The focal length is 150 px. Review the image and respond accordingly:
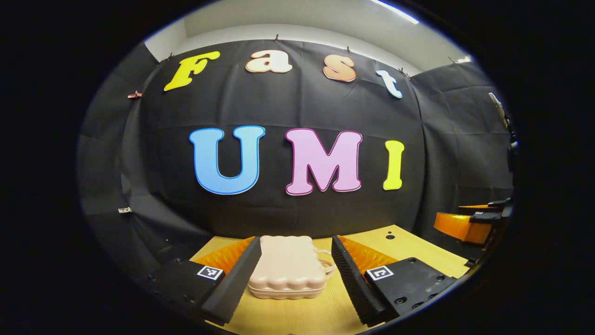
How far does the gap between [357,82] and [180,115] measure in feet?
3.078

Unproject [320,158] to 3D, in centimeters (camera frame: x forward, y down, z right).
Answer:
(64.1, -5.8, 8.7)

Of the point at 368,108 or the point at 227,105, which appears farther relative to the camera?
the point at 368,108

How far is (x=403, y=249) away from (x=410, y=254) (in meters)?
0.069

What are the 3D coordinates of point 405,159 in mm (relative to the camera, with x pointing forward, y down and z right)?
(748, -78, 635)

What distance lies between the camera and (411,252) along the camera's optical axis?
465 mm

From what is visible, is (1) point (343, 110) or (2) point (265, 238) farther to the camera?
(1) point (343, 110)

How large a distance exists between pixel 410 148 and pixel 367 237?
0.664 meters

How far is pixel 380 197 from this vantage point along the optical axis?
73.3 centimetres

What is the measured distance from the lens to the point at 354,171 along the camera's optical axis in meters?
0.679

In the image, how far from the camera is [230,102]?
541mm

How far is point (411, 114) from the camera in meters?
0.751

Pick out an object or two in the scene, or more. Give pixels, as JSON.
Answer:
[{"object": "tabletop", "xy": [298, 317]}]

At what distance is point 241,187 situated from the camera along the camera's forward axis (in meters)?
0.584

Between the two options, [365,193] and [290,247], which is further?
[365,193]

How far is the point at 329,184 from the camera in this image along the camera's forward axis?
0.665 metres

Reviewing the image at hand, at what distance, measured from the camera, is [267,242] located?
48.1cm

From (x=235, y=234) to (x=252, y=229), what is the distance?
11.7 centimetres
